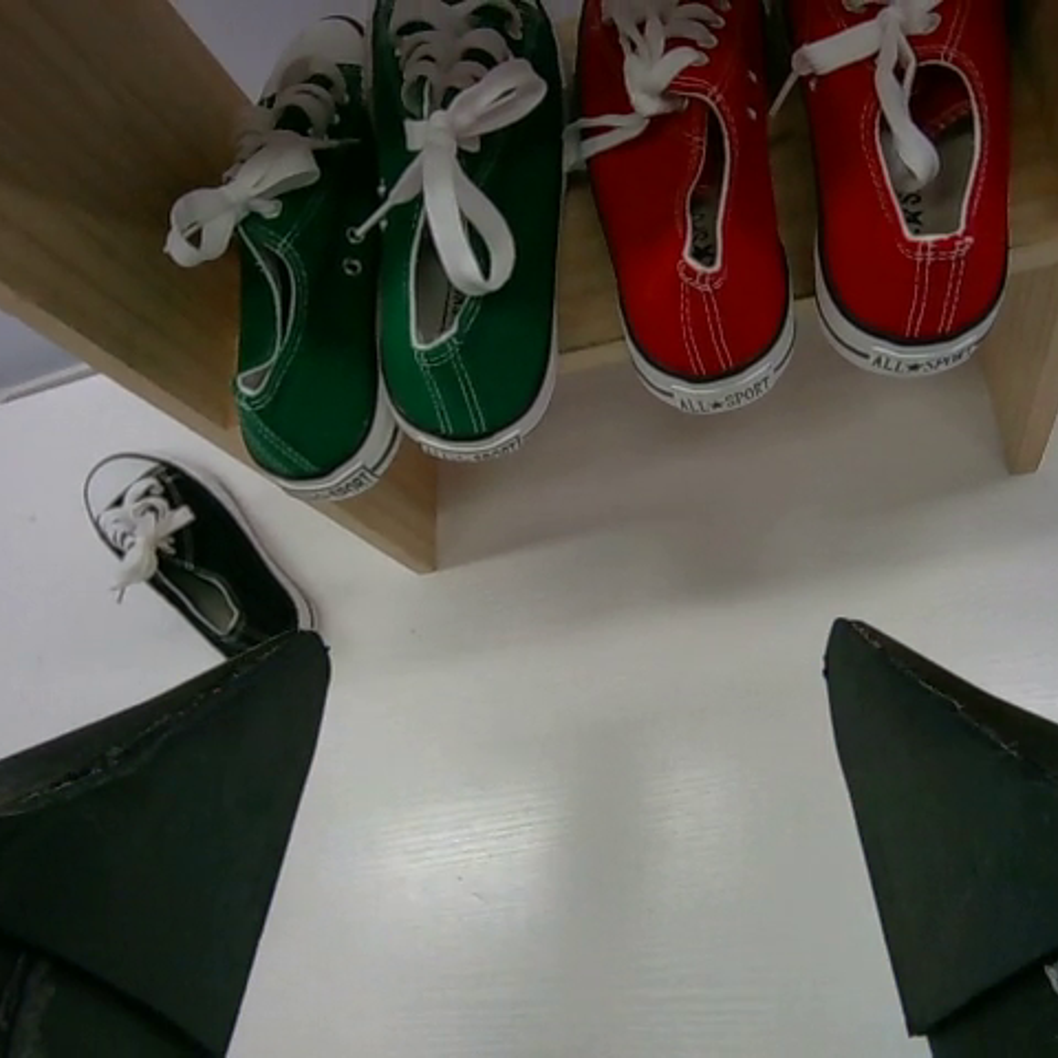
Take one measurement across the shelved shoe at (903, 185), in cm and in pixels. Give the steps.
True span ≈ 6.0 cm
Opposite edges: (818, 188), (1007, 182)
Apparent span = √((1007 − 818)² + (188 − 182)²) = 189 px
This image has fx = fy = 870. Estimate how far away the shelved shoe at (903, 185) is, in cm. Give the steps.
Distance = focal length × true span ÷ apparent span = 870 × 6.0 ÷ 189 = 27.6 cm
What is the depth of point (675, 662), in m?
0.52
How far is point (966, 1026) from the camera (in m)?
0.09
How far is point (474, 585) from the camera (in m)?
0.58
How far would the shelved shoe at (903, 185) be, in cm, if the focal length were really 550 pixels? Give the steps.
Distance = focal length × true span ÷ apparent span = 550 × 6.0 ÷ 189 = 17.5 cm
